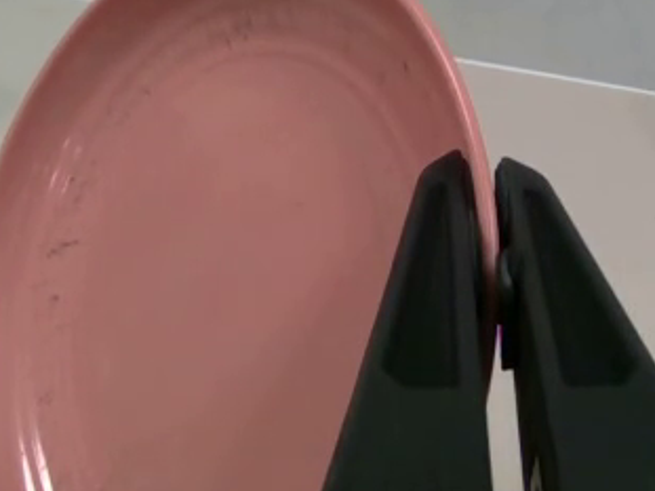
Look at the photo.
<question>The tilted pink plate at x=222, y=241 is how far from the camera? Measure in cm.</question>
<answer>Roughly 16.6 cm.</answer>
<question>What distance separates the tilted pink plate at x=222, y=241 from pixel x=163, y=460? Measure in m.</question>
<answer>Close to 0.052 m.</answer>
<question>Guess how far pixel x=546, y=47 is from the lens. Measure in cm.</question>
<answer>Somewhere near 71.2 cm.</answer>
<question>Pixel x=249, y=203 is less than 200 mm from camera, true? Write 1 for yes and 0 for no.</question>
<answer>1</answer>
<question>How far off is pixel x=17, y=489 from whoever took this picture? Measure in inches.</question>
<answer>About 7.1 in.</answer>
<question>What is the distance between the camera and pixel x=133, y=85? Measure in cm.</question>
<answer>17.8 cm, roughly.</answer>
